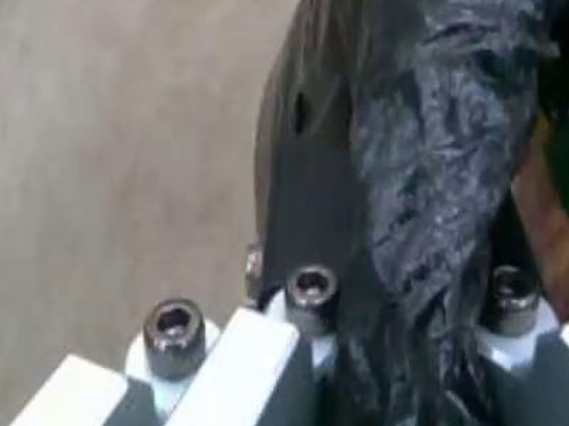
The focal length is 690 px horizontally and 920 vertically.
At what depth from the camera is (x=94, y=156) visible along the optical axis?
0.485m

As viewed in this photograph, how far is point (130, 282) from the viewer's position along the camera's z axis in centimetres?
45.7

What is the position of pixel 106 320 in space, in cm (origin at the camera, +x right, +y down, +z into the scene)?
(-11.1, 5.0, 44.9)

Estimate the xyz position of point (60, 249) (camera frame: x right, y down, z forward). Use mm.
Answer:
(-146, 17, 462)

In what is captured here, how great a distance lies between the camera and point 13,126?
1.602ft

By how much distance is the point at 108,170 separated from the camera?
0.481 m

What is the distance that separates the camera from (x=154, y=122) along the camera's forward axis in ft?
1.624

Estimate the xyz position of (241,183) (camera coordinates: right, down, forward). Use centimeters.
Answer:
(-3.0, -1.6, 48.4)

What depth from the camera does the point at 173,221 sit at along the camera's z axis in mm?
472

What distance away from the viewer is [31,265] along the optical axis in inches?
18.02

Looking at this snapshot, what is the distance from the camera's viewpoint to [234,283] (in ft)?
1.507

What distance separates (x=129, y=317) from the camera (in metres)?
0.450
